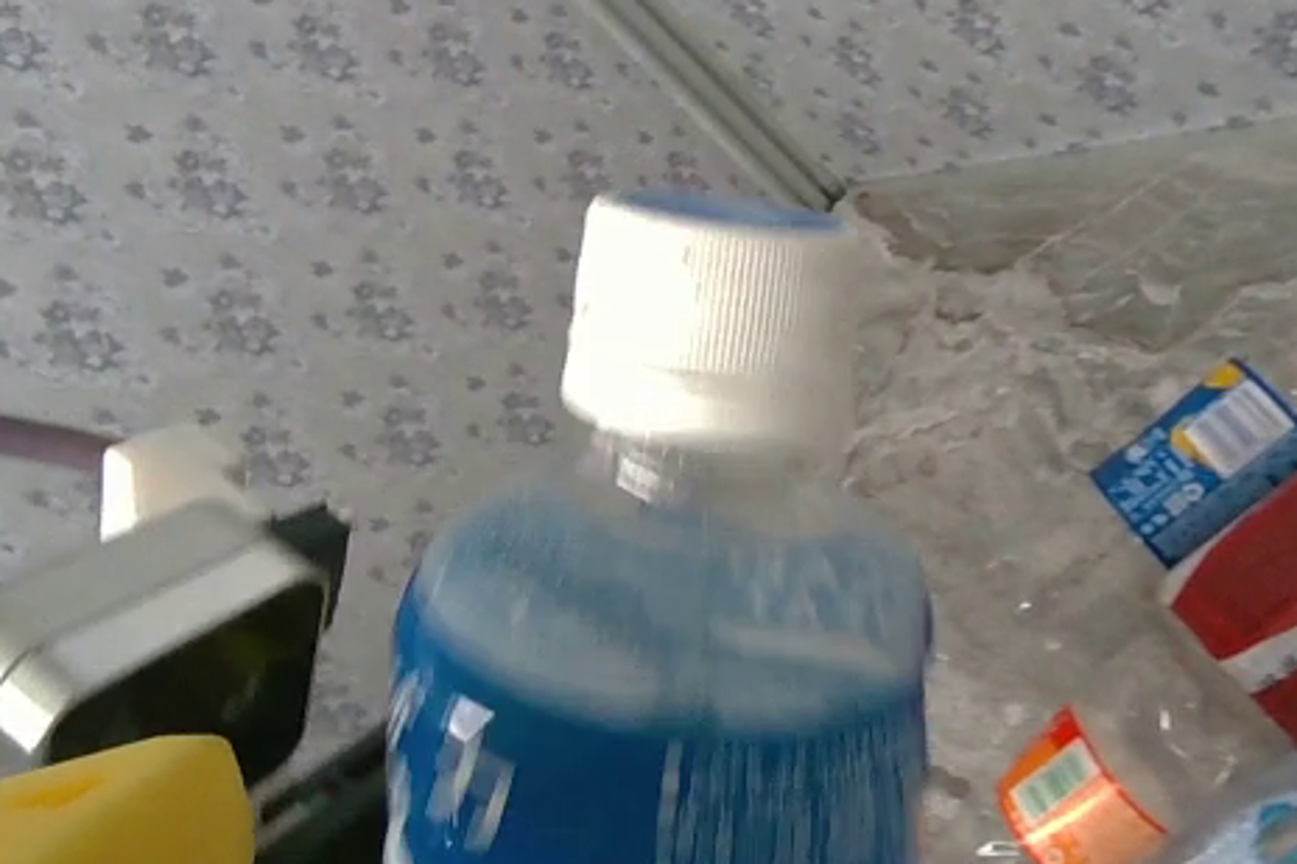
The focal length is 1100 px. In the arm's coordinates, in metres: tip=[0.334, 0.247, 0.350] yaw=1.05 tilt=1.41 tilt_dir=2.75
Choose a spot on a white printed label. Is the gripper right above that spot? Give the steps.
White printed label: at (1236, 426)
Going straight down, the gripper lands at: (825, 805)
Error right in the picture ~ 0.015 m
Error up in the picture ~ 0.269 m
Picture right, in the arm's axes = (cos(yaw), sin(yaw)) = (cos(1.05), sin(1.05)) = (0.498, 0.867)
Picture up, in the arm's axes = (-sin(yaw), cos(yaw)) = (-0.867, 0.498)
Move = error right * picture right + error up * picture up = 0.015 * (0.498, 0.867) + 0.269 * (-0.867, 0.498) = (-0.226, 0.147) m
New position = tip + move = (0.334, 0.247) + (-0.226, 0.147) = (0.108, 0.394) m
Length of the move = sqrt((-0.226)**2 + 0.147**2) = 0.270 m
Lined up (within 0.02 m)? 0.270 >= 0.02, so no
